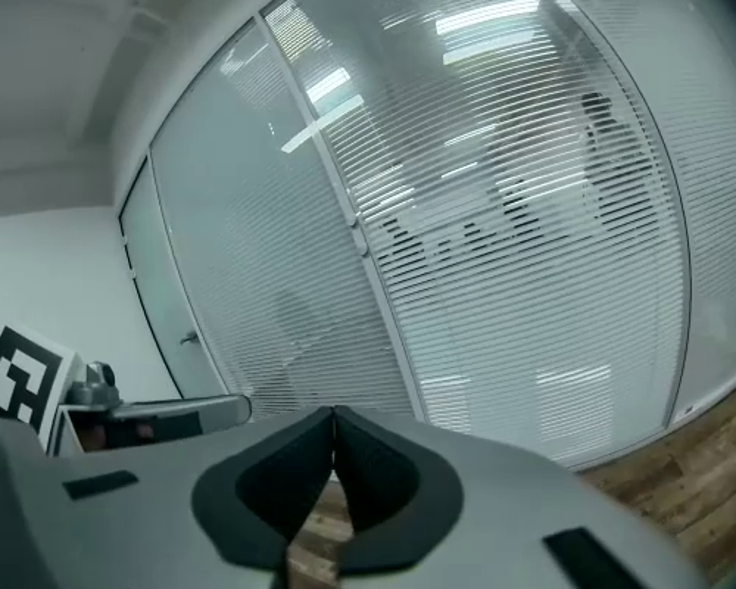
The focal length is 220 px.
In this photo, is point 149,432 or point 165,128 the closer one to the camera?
point 149,432

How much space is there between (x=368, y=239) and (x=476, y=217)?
0.35 meters

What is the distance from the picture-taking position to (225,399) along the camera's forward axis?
132 mm

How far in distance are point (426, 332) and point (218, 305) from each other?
108.3 cm

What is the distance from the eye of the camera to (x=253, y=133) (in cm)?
78.2

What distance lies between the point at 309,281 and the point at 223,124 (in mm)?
949

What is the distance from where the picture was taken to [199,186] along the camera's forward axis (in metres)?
0.94

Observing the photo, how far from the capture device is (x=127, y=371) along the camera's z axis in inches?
51.21

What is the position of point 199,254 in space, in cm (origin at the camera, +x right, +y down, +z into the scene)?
(-95.3, -24.4, 104.1)

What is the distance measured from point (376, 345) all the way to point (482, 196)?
2.021ft

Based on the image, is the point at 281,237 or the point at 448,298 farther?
the point at 281,237

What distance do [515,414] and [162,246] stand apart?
7.407 feet

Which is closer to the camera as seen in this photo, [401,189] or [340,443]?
[340,443]

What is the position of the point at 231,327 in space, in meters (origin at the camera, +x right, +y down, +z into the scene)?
(-0.747, 0.183, 1.075)

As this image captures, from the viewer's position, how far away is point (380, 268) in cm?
76.3

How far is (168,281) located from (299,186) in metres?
1.34

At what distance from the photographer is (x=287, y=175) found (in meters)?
0.79

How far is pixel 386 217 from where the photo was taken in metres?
0.72

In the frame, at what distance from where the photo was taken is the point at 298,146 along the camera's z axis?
746 millimetres

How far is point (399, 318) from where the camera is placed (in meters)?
0.78

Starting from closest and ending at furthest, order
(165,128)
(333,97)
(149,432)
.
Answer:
1. (149,432)
2. (333,97)
3. (165,128)

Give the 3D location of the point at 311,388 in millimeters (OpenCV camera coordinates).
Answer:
(-261, 448, 982)

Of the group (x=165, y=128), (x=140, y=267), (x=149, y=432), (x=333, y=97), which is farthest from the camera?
(x=140, y=267)
